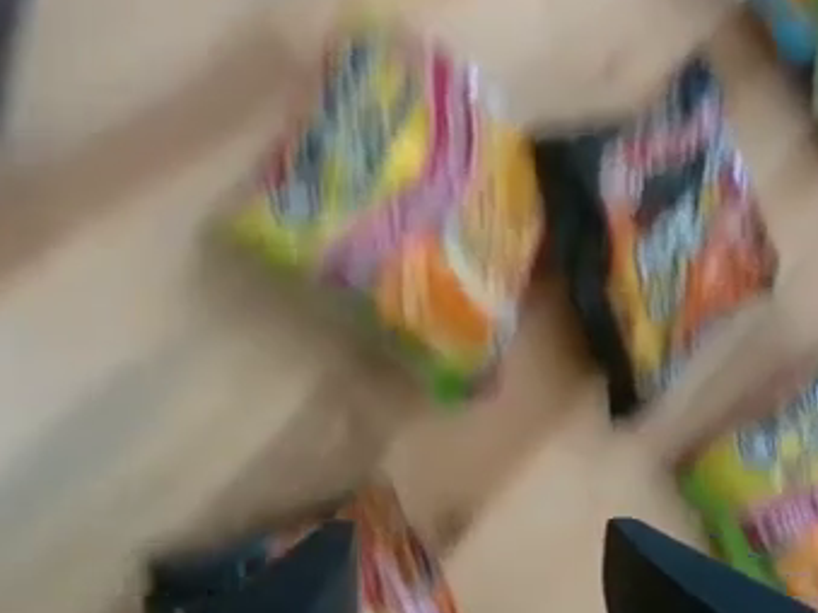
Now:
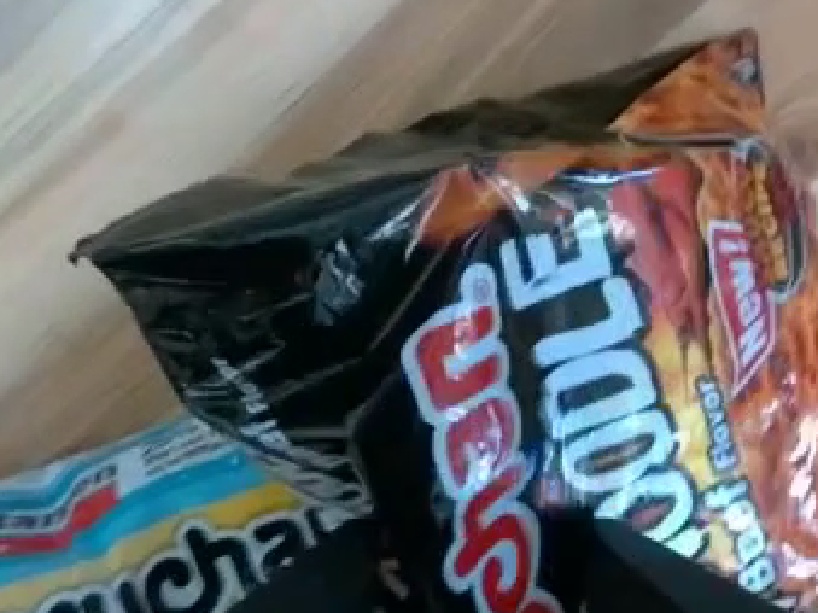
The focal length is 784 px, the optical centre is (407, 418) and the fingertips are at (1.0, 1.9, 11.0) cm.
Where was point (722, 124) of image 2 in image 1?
[384, 519]
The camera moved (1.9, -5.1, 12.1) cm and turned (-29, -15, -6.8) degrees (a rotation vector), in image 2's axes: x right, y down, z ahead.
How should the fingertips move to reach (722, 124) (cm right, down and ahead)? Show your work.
In image 1: (384, 519)
Lens distortion: too large to triangulate
Depth by eye ~ 10.9 cm
Right of the camera = (x - centre x) * depth / focal length = (722 - 407) * 10.9 / 784 = 4.4 cm
Down from the camera = (y - centre y) * depth / focal length = (124 - 418) * 10.9 / 784 = -4.1 cm
Offset = (right, down, depth) - fingertips = (4.4, -4.1, 10.9) - (1.0, 1.9, 11.0) = (3.4, -6.0, -0.1) cm
Between the fingers? no
